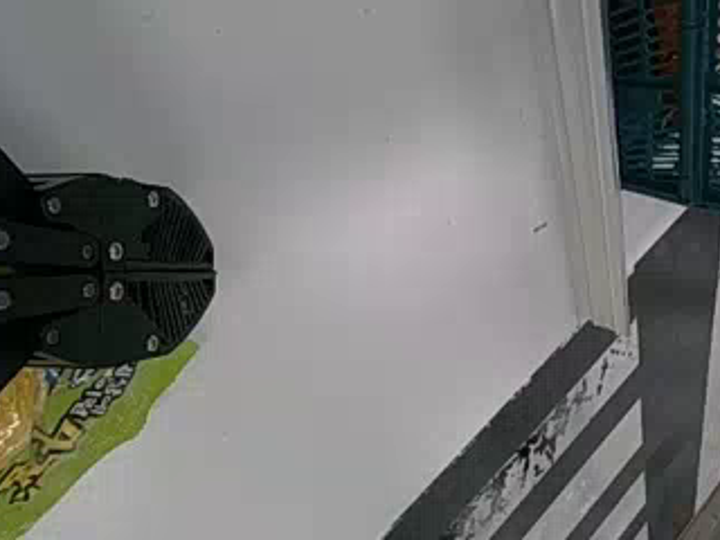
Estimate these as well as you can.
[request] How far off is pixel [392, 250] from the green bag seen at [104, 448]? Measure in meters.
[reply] I get 0.179 m.
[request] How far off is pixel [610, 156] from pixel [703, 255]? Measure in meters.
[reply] I get 2.885 m.
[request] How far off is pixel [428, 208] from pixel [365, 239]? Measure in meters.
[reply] I get 0.048 m.
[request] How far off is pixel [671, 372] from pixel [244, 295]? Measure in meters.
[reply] I get 3.480 m.
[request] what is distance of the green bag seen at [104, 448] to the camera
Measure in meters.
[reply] About 0.225 m.
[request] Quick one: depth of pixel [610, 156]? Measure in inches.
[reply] I'd estimate 12.6 in.
